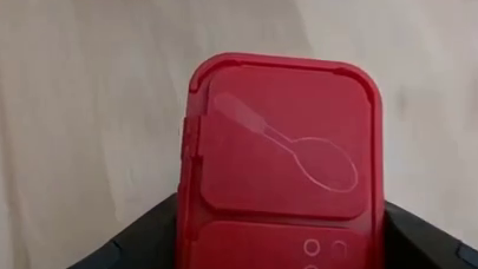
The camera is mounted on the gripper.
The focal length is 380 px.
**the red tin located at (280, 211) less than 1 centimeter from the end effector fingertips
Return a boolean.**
false

